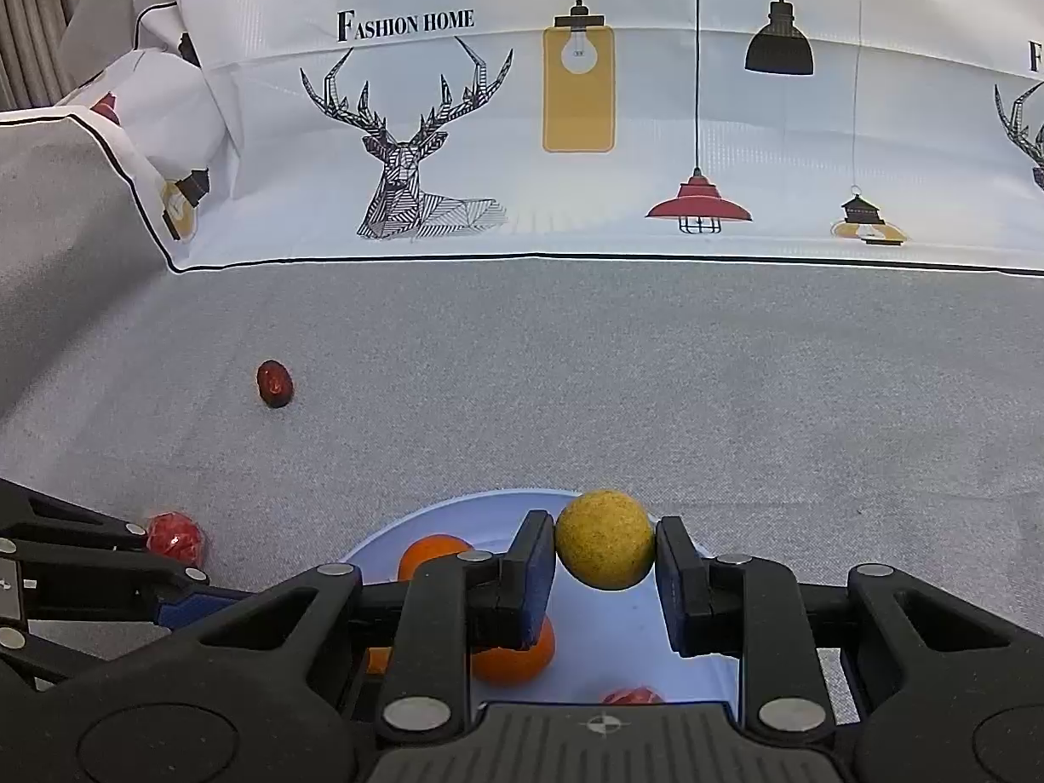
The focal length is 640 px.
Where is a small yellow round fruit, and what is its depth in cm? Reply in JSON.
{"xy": [605, 537], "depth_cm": 12.9}
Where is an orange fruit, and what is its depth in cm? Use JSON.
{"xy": [501, 667], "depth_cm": 22.1}
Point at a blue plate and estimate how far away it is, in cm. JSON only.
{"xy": [610, 636], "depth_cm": 24.7}
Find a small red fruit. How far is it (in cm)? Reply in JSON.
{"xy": [273, 379], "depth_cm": 34.3}
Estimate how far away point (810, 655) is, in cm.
6.8
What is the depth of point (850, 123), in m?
0.479
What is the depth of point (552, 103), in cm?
49.8
